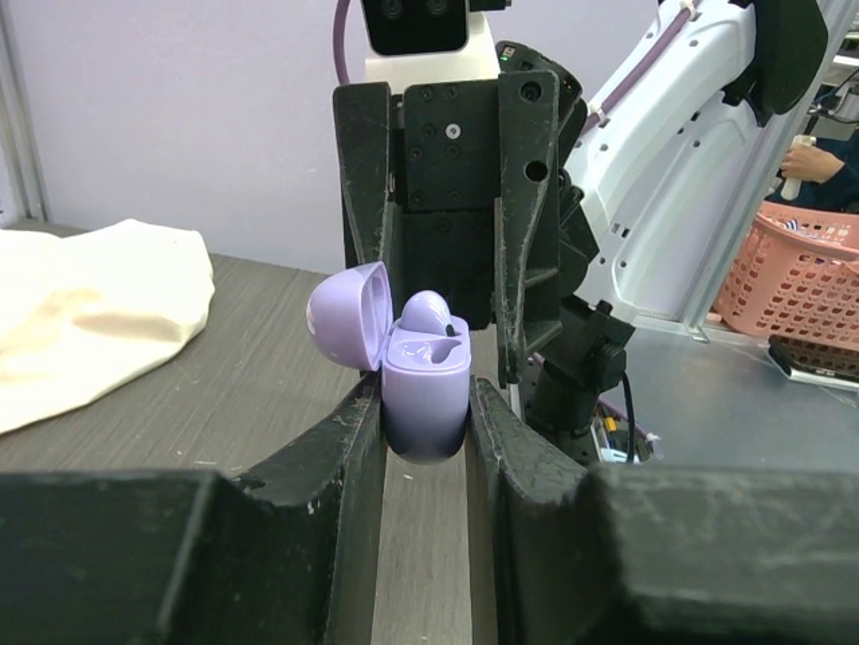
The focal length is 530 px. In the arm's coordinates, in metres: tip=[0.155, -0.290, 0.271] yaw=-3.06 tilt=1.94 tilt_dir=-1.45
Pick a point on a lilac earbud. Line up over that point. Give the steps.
Lilac earbud: pixel (427, 311)
Where the gripper would land: (421, 384)
Error right in the image ≈ -0.001 m
Error up in the image ≈ -0.003 m
Image right, in the arm's axes = (cos(yaw), sin(yaw)) = (cos(-3.06), sin(-3.06)) = (-0.997, -0.082)
Image up, in the arm's axes = (-sin(yaw), cos(yaw)) = (0.082, -0.997)
Move = error right × image right + error up × image up = -0.001 × (-0.997, -0.082) + (-0.003) × (0.082, -0.997) = (0.001, 0.003) m
New position = tip + move = (0.155, -0.290) + (0.001, 0.003) = (0.156, -0.287) m
Distance to move = √(0.001² + 0.003²) = 0.003 m
Lined up already (within 0.02 m)? 0.003 < 0.02, so yes
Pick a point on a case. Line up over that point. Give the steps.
Case: pixel (427, 397)
Where the gripper would land: (421, 384)
Error right in the image ≈ -0.001 m
Error up in the image ≈ -0.032 m
Image right, in the arm's axes = (cos(yaw), sin(yaw)) = (cos(-3.06), sin(-3.06)) = (-0.997, -0.082)
Image up, in the arm's axes = (-sin(yaw), cos(yaw)) = (0.082, -0.997)
Move = error right × image right + error up × image up = -0.001 × (-0.997, -0.082) + (-0.032) × (0.082, -0.997) = (-0.002, 0.032) m
New position = tip + move = (0.155, -0.290) + (-0.002, 0.032) = (0.153, -0.258) m
Distance to move = √((-0.002)² + 0.032²) = 0.032 m
Lined up already (within 0.02 m)? 0.032 ≥ 0.02, so no
